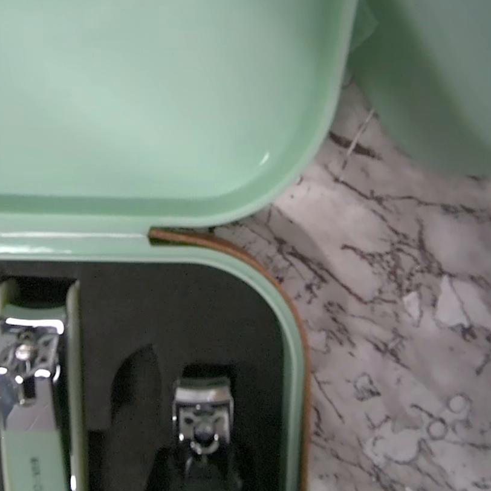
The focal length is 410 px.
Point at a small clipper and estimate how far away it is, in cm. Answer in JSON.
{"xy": [29, 370], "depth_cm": 8.9}
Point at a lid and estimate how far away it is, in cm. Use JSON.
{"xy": [74, 60], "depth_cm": 6.3}
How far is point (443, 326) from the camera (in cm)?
10.5
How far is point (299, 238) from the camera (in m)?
0.102
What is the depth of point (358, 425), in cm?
10.9
